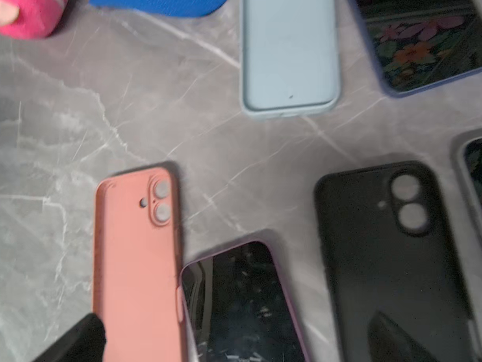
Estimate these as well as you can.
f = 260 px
What lateral offset separates the phone case located at (138, 302) from the gripper's fingertips in cm? Answer in a sentence.
=> I'd say 7.2 cm to the left.
Along the gripper's pointing direction, would the phone case located at (138, 302) lie beyond a 5.9 cm advance? Reply YES or NO.
=> YES
